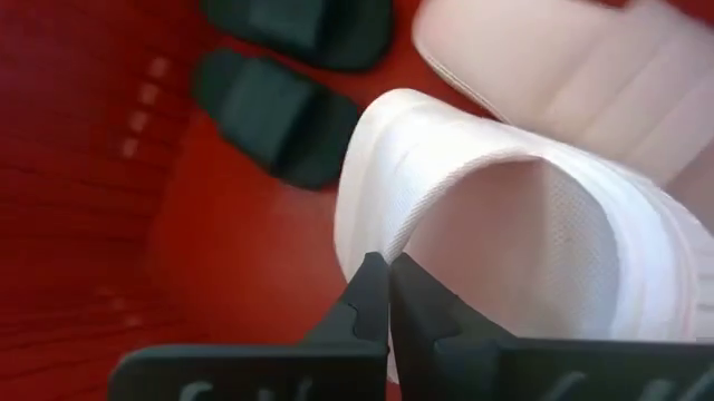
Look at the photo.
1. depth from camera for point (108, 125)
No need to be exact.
About 0.38 metres
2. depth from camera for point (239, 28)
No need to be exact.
About 0.37 metres
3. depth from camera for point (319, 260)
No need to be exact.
About 0.32 metres
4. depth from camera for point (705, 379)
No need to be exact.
About 0.04 metres
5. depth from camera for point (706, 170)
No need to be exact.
About 0.20 metres
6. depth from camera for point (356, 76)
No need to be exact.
About 0.33 metres
